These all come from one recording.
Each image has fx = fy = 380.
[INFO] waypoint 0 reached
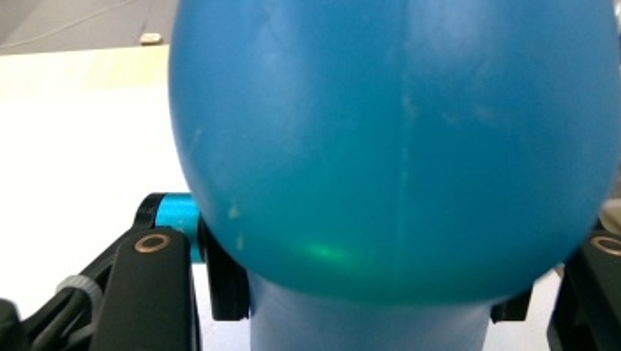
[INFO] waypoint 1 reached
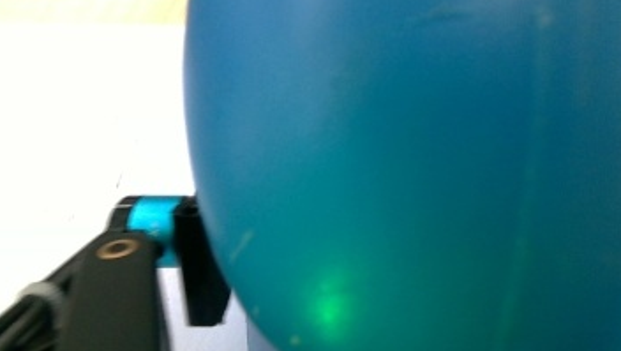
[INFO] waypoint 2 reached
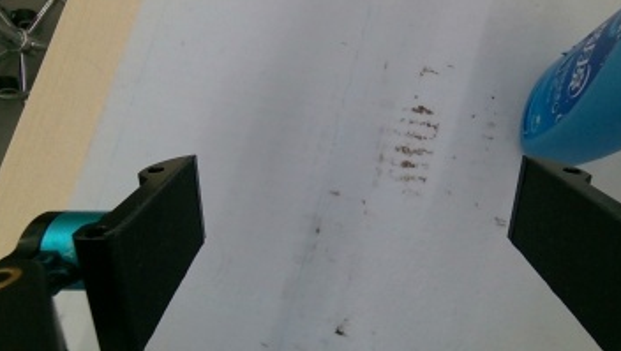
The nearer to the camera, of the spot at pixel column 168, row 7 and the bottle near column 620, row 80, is the bottle near column 620, row 80.
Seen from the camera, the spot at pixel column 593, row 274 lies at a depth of 76mm.
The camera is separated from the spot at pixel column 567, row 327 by 266mm.
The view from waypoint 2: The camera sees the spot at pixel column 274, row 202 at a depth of 303mm.
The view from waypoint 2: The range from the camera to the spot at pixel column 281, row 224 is 300mm.
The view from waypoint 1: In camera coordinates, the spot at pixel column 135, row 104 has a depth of 264mm.
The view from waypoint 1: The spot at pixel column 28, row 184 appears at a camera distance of 215mm.
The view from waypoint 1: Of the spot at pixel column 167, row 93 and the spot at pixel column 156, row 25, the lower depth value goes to the spot at pixel column 167, row 93.
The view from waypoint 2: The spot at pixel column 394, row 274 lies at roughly 285mm from the camera.
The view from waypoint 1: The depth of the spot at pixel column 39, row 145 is 234mm.
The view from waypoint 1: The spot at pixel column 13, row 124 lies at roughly 244mm from the camera.
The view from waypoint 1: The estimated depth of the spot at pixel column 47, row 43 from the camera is 303mm.
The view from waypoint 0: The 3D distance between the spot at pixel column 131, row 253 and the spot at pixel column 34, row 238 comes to 202mm.
